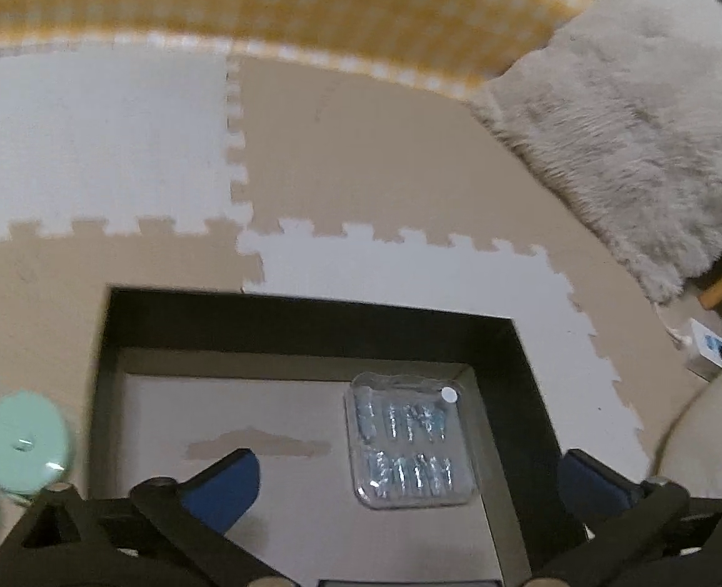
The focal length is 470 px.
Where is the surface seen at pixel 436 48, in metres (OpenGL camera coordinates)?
(0.086, 0.312, -0.527)

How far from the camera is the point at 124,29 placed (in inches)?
16.29

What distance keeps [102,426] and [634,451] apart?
35.8cm

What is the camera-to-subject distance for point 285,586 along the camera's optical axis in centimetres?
5.8

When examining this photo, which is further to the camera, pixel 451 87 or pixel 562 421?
pixel 451 87

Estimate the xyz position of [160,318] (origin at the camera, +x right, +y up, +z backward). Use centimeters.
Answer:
(-8.9, -0.9, -19.2)

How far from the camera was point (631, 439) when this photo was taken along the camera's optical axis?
31.4 centimetres

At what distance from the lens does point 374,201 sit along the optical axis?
1.243 ft

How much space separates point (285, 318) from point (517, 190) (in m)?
0.372

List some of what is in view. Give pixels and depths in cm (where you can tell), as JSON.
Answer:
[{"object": "black box", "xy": [310, 321], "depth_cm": 21.3}, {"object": "clear case", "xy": [411, 442]}, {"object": "foam mat", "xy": [67, 152], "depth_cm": 29.9}, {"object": "mint disc", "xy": [23, 446], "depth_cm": 16.3}]

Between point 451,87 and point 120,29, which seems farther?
point 451,87

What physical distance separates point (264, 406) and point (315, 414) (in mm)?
27

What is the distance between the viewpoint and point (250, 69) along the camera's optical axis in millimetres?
460

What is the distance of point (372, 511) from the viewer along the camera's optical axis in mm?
214

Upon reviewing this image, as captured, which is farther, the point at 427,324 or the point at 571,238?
the point at 571,238

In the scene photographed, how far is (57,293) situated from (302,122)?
27.5cm

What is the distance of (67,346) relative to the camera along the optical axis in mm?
214

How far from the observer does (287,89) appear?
45.4cm
